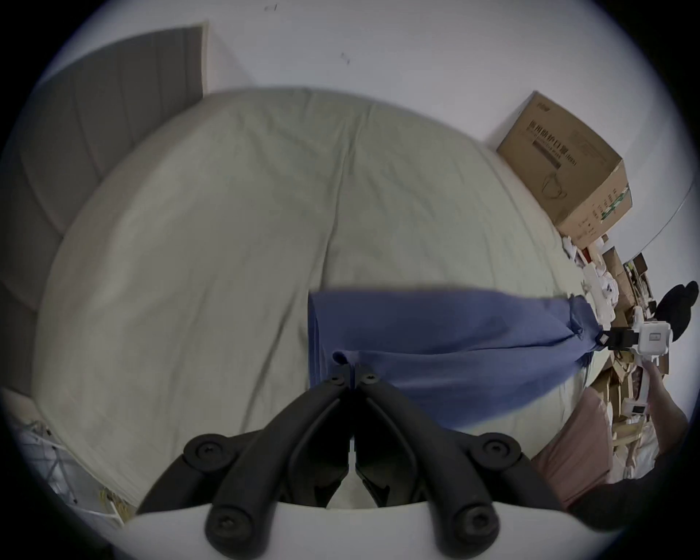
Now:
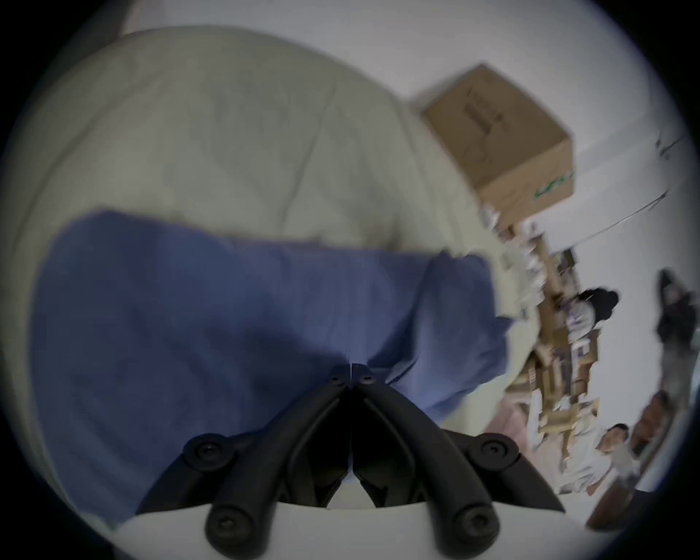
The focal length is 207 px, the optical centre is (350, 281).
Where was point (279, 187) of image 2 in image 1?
[483, 272]
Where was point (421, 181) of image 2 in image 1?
[527, 239]
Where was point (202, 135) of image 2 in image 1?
[435, 236]
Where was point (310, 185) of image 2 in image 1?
[491, 267]
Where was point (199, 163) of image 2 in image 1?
[447, 259]
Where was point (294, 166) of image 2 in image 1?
[481, 255]
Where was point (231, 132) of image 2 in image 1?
[445, 232]
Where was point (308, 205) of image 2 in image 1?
[495, 281]
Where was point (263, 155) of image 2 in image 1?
[468, 250]
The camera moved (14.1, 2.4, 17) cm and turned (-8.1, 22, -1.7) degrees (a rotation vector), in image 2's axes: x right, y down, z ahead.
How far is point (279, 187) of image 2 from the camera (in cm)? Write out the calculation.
Match in image 1: (483, 272)
Lens distortion: too large to triangulate
Estimated depth: about 14.9 cm
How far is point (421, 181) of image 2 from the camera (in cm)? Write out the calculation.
Match in image 1: (527, 239)
Lens distortion: too large to triangulate
Estimated depth: about 33.2 cm
